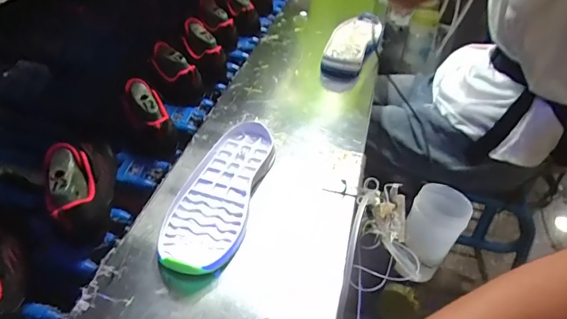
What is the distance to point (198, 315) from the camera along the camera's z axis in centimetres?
39.4

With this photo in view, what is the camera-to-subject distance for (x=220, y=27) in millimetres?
853

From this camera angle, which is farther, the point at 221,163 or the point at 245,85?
the point at 245,85

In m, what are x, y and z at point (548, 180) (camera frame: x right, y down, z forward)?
(0.991, 0.079, 1.589)

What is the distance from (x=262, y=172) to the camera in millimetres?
547

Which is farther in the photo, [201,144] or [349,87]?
[349,87]

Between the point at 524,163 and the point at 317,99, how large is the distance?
39.9cm

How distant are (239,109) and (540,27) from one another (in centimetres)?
47.7

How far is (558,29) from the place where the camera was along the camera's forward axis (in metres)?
0.66

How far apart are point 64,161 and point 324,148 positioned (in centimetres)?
33.0

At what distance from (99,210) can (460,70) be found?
2.307 ft

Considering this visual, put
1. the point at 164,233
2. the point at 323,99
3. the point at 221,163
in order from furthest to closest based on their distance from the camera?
1. the point at 323,99
2. the point at 221,163
3. the point at 164,233

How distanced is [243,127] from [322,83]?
9.35 inches

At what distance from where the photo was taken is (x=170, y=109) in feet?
2.29

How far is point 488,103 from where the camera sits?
79.0cm

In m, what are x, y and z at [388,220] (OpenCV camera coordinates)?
(0.140, 0.082, 0.569)

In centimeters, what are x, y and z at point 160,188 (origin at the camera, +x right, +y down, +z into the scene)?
(-15.2, 3.6, 52.7)

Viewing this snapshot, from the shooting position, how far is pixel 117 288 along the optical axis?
0.42m

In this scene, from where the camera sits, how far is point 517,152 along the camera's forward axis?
751 mm

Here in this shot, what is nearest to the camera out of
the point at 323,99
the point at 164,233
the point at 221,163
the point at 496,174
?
the point at 164,233

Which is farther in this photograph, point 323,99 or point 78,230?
point 323,99

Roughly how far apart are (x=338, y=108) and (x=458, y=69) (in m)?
0.33

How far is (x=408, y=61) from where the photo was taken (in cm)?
112.0
